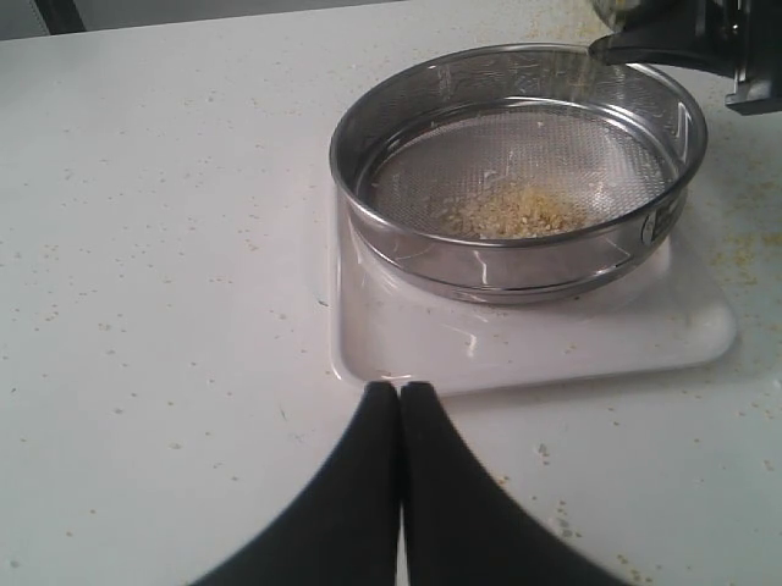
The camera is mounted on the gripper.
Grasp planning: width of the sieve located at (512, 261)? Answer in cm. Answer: 18.8cm
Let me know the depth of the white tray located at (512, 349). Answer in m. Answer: 0.297m
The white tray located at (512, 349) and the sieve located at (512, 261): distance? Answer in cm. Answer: 4.7cm
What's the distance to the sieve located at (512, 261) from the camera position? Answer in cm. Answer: 28.0cm
